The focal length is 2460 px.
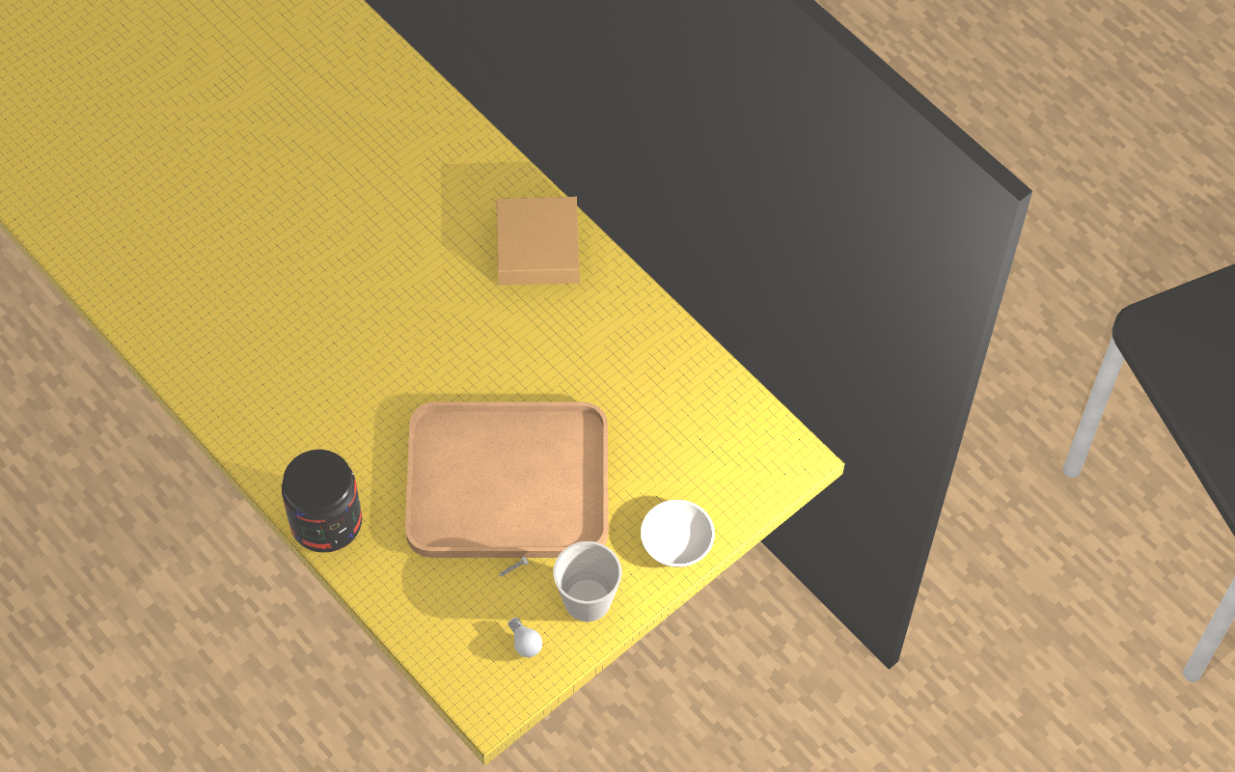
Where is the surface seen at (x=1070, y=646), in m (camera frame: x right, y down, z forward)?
(0.697, 0.400, 3.790)

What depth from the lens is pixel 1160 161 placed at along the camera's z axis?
4.226 m

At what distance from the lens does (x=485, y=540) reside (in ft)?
9.270

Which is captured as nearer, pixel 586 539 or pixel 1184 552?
pixel 586 539

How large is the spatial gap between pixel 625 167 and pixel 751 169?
34.5cm

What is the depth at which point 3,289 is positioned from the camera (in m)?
4.078

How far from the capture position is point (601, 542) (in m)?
2.810

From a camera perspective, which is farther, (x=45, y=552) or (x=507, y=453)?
(x=45, y=552)

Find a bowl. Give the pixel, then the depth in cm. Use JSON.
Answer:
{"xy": [677, 533], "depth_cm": 283.2}

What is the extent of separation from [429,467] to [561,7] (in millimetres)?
717

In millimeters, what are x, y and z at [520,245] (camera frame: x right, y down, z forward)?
(-117, -170, 2983)

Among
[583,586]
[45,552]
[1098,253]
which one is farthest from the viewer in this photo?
[1098,253]

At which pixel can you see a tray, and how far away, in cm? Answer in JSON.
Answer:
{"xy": [506, 479], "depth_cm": 286.4}

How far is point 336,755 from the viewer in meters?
3.692

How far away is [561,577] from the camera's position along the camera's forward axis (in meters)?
2.755

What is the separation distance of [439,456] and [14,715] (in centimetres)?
117.0

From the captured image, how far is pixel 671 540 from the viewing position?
2827mm

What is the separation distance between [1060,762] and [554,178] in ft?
3.797

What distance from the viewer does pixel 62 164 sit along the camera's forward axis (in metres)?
3.073
